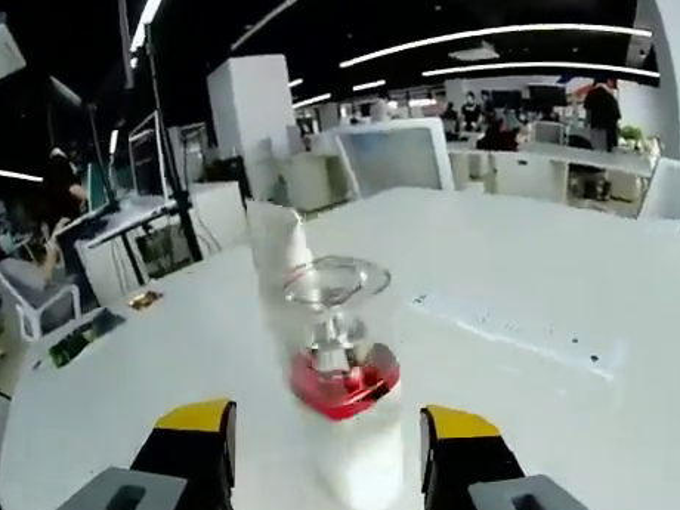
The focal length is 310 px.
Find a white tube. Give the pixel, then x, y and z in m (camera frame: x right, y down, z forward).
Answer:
(272, 253), at (-0.029, -0.001, 0.133)

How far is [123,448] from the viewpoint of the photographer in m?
0.20

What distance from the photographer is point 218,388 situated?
27.9 centimetres

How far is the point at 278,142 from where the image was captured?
4.02 meters

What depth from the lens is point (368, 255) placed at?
21.60 inches

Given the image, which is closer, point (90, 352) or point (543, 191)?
point (90, 352)

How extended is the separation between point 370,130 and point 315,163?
2885 millimetres

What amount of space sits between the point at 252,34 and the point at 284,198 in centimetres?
258.6

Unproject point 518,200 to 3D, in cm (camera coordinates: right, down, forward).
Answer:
(48.8, -15.2, 75.0)

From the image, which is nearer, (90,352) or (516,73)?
(90,352)

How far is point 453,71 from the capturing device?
476.1 cm

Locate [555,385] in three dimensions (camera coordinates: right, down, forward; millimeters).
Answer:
(193, 113, 213)

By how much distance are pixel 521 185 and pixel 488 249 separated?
1753 millimetres

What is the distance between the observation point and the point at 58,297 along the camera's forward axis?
111.1 cm

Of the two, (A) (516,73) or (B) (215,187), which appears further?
(A) (516,73)

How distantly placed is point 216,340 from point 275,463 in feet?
0.67

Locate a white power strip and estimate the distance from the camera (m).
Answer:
(506,337), 0.288 m

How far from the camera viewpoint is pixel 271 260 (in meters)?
0.14

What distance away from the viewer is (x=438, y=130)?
37.57 inches
